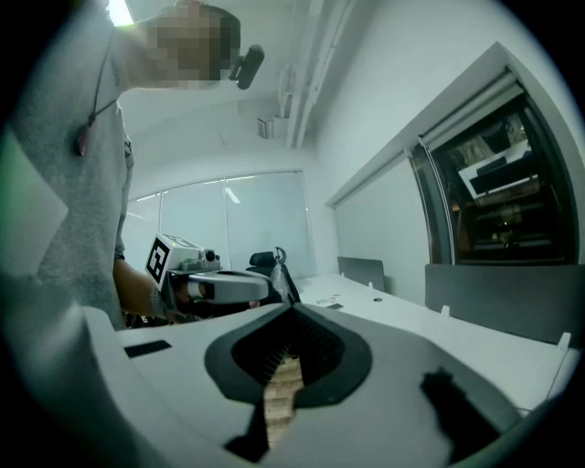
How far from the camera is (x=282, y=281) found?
127.9 cm

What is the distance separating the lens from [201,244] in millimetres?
1730

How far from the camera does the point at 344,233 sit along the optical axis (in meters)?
1.76

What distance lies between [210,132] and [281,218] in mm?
2032

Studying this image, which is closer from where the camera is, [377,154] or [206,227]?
[377,154]

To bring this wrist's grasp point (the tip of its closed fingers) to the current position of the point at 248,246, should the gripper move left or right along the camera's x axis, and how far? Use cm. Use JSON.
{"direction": "left", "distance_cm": 62.3}

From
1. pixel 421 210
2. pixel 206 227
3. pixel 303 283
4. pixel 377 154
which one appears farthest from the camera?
pixel 206 227

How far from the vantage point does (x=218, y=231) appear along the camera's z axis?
5.829ft

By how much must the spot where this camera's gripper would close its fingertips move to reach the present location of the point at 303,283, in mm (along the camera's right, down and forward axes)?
(105, 548, 1444)

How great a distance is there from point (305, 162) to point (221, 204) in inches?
55.92

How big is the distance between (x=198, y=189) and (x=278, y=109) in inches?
77.19

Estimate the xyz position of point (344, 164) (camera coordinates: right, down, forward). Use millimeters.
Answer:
(509, -704, 1285)

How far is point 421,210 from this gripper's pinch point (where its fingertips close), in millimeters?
1021

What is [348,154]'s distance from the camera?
3.858ft

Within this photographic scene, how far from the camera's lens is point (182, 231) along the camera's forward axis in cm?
171.2

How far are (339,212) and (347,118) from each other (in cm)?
113.9

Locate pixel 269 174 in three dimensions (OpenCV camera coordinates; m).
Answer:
(-0.380, -0.874, 1.947)

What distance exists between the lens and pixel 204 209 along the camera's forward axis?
70.11 inches

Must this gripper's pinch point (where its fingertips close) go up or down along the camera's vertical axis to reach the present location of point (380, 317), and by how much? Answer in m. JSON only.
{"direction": "down", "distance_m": 0.404}

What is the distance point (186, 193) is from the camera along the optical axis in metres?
1.77

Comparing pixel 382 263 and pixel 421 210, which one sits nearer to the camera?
pixel 421 210

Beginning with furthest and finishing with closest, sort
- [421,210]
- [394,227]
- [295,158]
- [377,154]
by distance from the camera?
[295,158], [394,227], [377,154], [421,210]

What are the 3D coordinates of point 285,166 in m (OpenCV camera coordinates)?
(-0.137, -1.004, 1.979)

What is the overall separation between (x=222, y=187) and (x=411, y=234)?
2254 millimetres

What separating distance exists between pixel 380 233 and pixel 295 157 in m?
1.67

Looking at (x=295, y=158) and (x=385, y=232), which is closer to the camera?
(x=385, y=232)

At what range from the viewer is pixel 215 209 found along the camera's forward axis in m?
1.80
